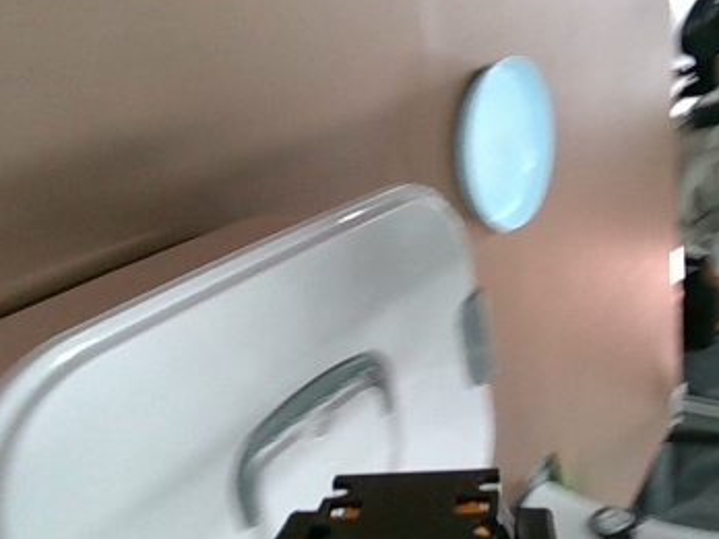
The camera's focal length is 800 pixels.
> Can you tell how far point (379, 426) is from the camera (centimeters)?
The depth is 45.6 cm.
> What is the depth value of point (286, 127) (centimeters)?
Its depth is about 60.3 cm.
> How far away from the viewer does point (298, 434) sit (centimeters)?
Estimated at 40.6 cm.
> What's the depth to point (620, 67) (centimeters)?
Close to 113.3 cm.
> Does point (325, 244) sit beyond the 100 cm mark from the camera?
No.
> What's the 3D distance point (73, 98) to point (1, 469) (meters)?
Close to 0.245 m.
